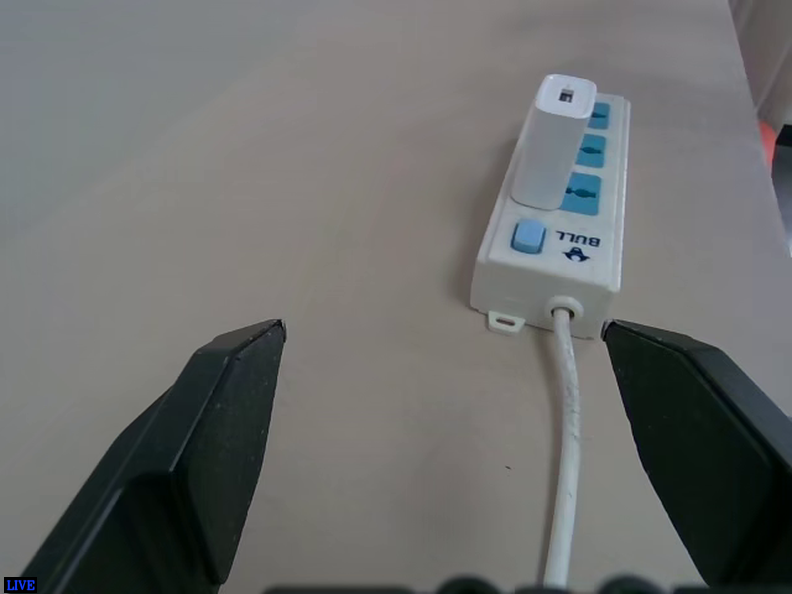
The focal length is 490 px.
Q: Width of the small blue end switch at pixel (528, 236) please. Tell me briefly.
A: Just about 0.012 meters.
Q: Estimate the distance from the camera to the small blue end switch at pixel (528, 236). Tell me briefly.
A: It's roughly 0.197 meters from the lens.
